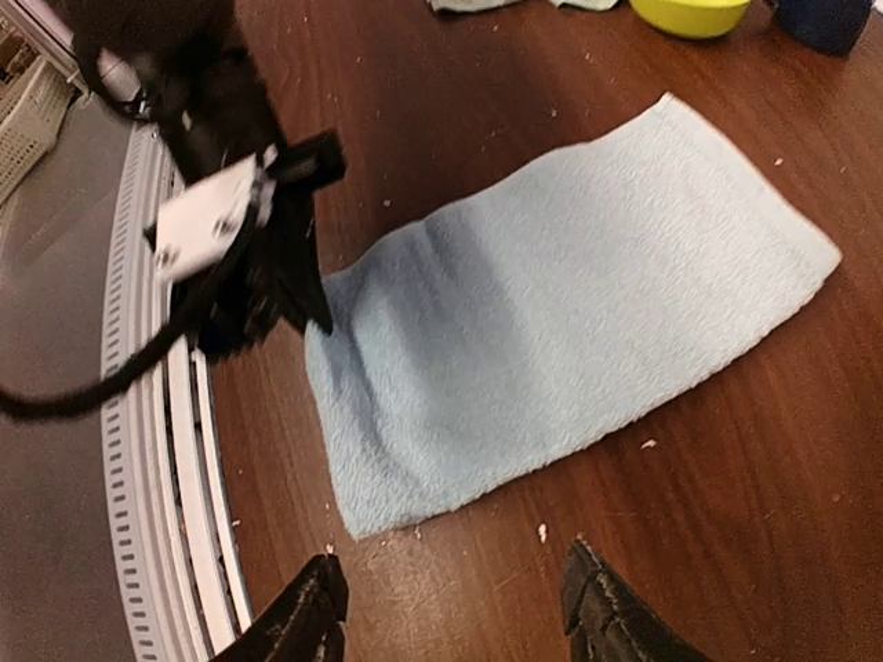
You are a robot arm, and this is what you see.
Lateral shift needed to align the end effector with the towel near (519, 323)? Round it. Write numbers in words.
=> right: three centimetres
After a 9 centimetres push forward along its pointing axis, is the end effector still shy of the towel near (519, 323)? Return a boolean.
=> true
